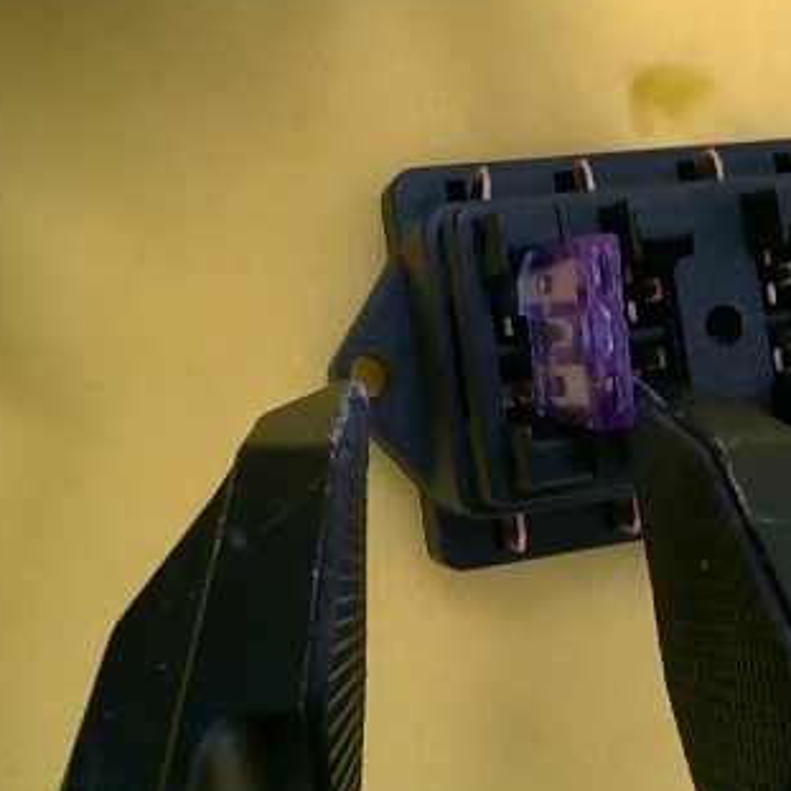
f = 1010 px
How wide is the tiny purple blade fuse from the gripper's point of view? approximately 0.012 meters
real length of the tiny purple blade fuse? approximately 0.022 meters
